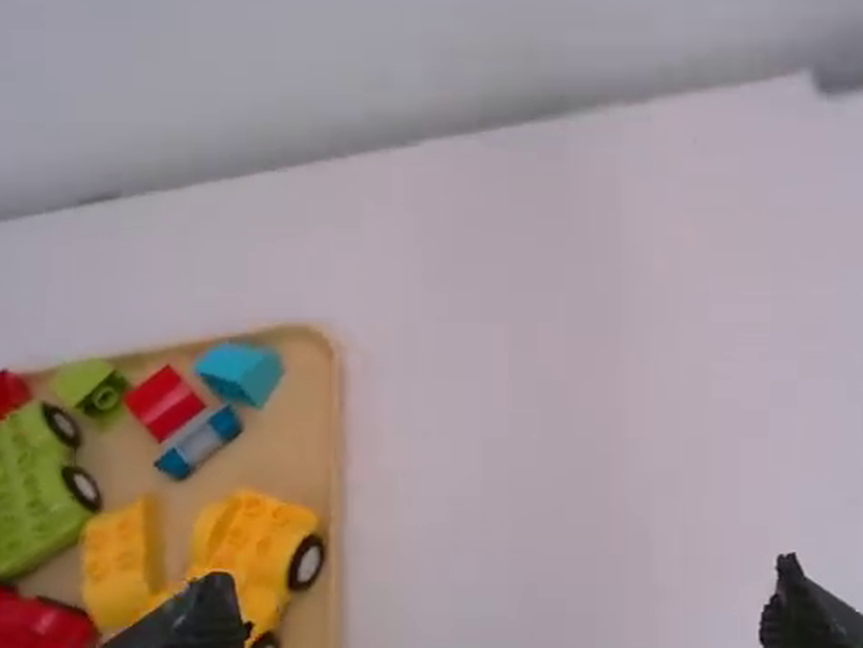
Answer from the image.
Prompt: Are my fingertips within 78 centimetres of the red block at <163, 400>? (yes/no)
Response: Yes.

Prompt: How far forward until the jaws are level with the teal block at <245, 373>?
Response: The approach-axis offset between the TCP and the teal block at <245, 373> is 0.277 metres.

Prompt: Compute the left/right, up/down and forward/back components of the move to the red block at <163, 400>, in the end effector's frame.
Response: The TCP reaches the red block at <163, 400> after a tool-frame translation of 0.184 metres left, 0.120 metres down and 0.269 metres forward.

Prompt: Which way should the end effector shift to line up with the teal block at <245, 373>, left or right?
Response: From the hand's current position, the teal block at <245, 373> is to the left.

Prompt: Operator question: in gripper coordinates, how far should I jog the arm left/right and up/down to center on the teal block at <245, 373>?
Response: The sideways and vertical offset from the gripper's axis to the teal block at <245, 373> is 0.139 metres left and 0.107 metres down.

